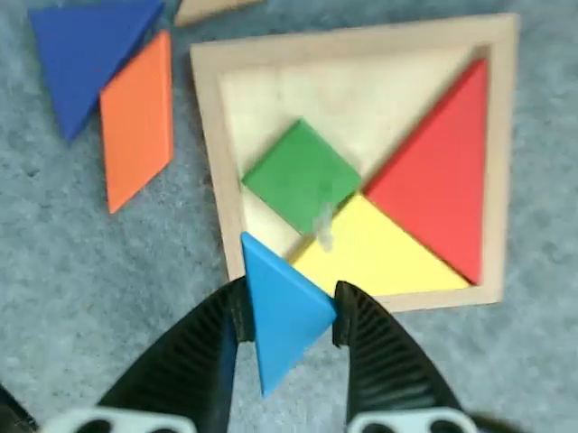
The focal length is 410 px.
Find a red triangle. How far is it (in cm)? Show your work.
Pixel: (442, 185)
Endpoints: (382, 168), (483, 172)
Span in pixels = √((483 − 382)² + (172 − 168)²) = 101 px
Real span ≈ 4.1 cm
Depth = focal length × real span / span in pixels = 410 × 4.1 / 101 = 16.6 cm
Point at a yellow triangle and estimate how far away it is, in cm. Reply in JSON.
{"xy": [375, 253], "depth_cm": 17.6}
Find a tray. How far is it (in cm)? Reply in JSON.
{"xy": [357, 41], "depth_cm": 15.1}
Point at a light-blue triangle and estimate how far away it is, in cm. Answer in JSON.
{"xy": [275, 338], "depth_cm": 11.8}
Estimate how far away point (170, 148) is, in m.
0.163
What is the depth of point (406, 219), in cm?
17.1
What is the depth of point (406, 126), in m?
0.166
